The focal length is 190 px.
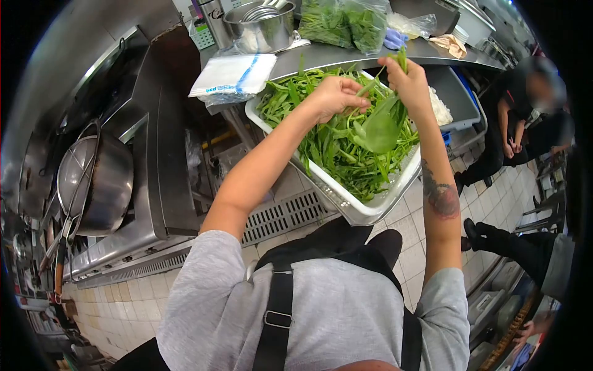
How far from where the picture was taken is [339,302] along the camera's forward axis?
21.5 cm

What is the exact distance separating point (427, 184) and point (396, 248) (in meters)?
0.451

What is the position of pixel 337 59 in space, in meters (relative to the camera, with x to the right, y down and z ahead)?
(0.155, -0.426, 0.486)

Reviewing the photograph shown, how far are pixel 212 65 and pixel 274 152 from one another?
381 mm

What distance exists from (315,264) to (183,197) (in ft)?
1.761

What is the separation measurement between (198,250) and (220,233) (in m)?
0.040

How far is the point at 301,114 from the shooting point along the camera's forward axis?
271 millimetres

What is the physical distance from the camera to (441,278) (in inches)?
7.59

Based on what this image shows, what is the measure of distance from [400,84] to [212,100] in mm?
395

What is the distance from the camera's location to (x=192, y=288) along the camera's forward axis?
158 mm

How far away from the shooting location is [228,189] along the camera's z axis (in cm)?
29.7

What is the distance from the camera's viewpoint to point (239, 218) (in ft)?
0.981

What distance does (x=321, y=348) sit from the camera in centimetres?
14.5

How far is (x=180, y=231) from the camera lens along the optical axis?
491 millimetres

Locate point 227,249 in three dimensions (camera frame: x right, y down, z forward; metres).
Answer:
(-0.080, 0.074, 0.232)

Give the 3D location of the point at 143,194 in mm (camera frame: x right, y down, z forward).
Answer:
(-397, 4, 408)

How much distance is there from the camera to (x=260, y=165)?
29.2 cm

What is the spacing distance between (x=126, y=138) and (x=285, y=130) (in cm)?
61.0
